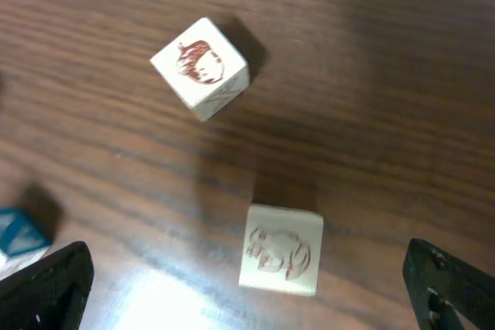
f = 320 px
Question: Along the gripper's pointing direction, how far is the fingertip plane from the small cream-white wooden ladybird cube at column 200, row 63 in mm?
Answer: 66

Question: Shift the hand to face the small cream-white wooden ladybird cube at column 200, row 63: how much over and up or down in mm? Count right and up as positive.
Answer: -18, 50

